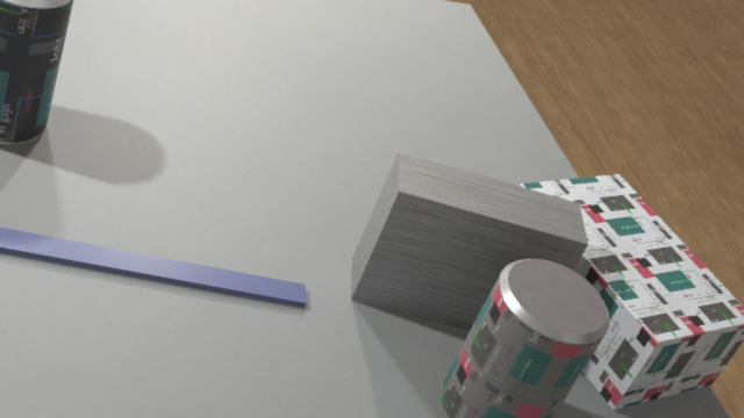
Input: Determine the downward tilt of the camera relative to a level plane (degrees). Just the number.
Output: 35
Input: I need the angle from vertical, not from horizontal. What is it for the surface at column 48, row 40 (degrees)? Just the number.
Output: 0
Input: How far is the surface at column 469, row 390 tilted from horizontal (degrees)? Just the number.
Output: 90
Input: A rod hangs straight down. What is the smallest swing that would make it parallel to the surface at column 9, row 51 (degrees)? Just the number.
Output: 0
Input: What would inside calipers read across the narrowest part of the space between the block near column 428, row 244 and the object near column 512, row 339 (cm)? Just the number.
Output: 4
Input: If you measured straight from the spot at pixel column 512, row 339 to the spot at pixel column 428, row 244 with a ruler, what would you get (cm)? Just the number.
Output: 11
